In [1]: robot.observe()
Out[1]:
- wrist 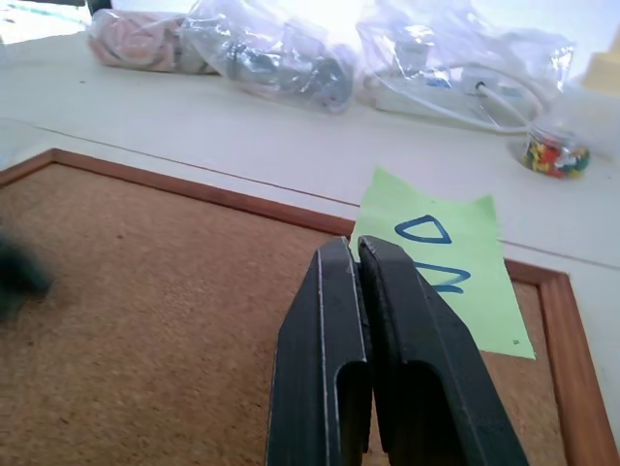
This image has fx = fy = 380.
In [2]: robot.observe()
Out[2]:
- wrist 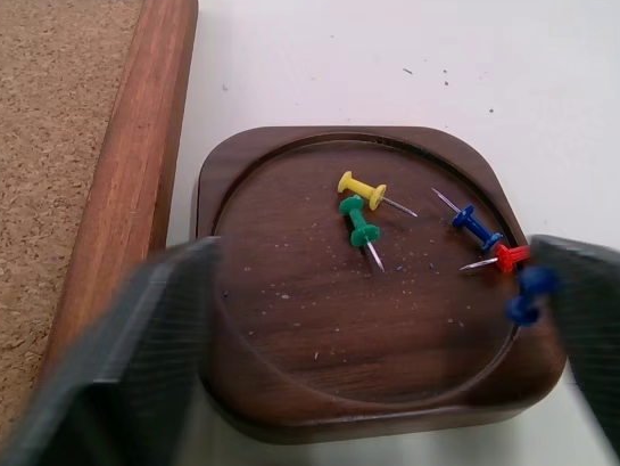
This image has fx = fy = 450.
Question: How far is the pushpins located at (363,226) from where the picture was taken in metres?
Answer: 0.135 metres

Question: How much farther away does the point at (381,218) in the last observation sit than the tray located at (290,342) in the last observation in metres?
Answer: 0.029 metres

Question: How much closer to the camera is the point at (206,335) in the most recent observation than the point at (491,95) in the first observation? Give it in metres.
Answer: 0.322 metres

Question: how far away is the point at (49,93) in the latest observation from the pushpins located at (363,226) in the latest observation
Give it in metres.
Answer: 0.119 metres

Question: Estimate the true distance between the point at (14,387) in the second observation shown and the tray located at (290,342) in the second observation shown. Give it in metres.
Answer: 0.062 metres

